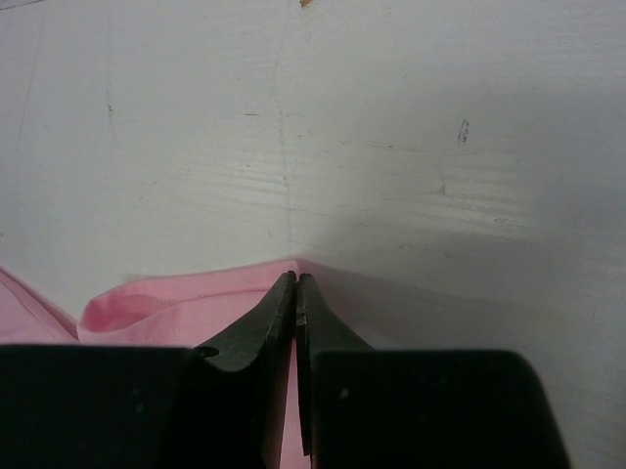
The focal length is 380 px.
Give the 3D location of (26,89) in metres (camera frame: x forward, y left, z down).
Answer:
(0.263, 0.199, -0.105)

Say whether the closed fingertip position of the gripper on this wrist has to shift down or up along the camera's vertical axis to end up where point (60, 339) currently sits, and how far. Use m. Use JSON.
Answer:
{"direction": "down", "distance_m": 0.052}

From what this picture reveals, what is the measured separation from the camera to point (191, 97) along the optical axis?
0.182 metres

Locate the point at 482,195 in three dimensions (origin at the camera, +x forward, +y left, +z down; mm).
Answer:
(119, -53, -14)

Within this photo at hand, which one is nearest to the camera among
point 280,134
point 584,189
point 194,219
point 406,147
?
point 584,189

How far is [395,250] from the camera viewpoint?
136 mm

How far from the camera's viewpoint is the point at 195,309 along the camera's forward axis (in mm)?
188

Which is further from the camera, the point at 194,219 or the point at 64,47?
the point at 64,47

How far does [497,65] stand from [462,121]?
0.060 feet

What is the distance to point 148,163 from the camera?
0.202m

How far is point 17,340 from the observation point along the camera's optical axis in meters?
0.298

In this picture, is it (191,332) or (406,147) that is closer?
(406,147)

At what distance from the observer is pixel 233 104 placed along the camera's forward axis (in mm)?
169

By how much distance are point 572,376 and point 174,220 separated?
0.577 feet

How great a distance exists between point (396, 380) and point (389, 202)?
0.107 meters

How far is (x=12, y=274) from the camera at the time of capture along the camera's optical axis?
29.8 centimetres

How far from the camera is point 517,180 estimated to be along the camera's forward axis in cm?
11.4

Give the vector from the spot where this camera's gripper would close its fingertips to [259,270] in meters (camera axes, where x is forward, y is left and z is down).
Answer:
(0.019, 0.017, -0.003)

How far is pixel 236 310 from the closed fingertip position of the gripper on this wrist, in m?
0.042

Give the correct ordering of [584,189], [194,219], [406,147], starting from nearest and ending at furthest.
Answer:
[584,189] → [406,147] → [194,219]

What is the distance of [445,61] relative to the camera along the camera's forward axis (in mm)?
122

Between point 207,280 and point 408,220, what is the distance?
10.2 centimetres

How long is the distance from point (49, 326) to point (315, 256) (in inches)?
9.00

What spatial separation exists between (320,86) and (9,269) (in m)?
0.300

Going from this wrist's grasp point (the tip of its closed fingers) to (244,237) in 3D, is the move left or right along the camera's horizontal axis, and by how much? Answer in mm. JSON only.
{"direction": "left", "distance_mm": 25}

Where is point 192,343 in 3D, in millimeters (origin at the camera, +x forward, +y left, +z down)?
(193, 61, 52)

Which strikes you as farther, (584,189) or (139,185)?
(139,185)
